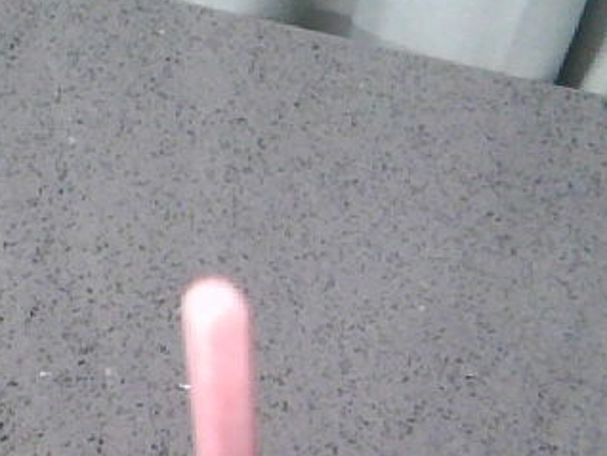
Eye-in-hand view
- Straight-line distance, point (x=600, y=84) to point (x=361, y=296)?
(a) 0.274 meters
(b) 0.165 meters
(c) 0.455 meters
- b
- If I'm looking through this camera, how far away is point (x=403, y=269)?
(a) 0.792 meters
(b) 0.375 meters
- b
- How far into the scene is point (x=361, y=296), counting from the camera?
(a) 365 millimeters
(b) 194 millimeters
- a
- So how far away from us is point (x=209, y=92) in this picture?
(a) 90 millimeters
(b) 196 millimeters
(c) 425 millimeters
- c
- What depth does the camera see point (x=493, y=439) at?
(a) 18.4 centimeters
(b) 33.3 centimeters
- b
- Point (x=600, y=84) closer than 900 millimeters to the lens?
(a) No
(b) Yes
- b
